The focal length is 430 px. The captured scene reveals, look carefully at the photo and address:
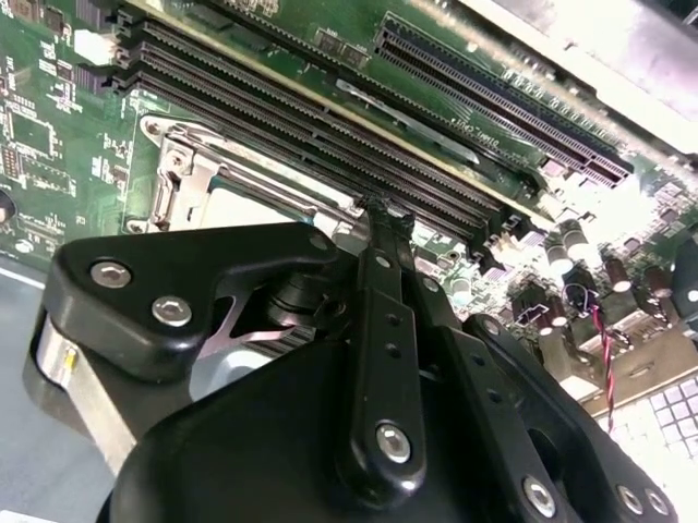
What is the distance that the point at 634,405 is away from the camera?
0.17 meters

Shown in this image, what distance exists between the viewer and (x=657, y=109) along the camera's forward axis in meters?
0.06

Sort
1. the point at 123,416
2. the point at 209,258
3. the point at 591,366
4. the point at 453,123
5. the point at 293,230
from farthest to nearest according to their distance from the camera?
1. the point at 591,366
2. the point at 453,123
3. the point at 293,230
4. the point at 209,258
5. the point at 123,416

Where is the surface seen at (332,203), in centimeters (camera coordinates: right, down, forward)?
(-0.6, -2.2, 16.7)

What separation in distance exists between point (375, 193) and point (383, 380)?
0.10 meters

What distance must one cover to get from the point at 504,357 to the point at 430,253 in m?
0.08

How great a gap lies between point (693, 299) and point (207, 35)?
0.619 ft

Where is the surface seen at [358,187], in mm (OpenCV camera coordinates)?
(4, -26, 161)

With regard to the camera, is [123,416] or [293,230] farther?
[293,230]

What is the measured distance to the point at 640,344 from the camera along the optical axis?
0.580 ft

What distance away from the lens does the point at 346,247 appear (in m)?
0.13

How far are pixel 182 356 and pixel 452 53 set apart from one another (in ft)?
0.36

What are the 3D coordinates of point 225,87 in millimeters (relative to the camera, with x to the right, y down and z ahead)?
(-39, -55, 139)

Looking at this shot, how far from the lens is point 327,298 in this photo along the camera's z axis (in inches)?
4.37

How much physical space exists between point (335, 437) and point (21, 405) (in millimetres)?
190

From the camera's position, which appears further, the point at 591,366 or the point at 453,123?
the point at 591,366

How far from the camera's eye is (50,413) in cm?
8.1

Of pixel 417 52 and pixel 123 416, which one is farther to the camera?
pixel 417 52

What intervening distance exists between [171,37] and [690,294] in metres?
0.20

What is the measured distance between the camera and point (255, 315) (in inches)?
4.24

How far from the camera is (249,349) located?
0.25 metres

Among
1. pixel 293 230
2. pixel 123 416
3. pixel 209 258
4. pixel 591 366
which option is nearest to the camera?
pixel 123 416

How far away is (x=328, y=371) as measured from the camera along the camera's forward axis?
3.13 inches
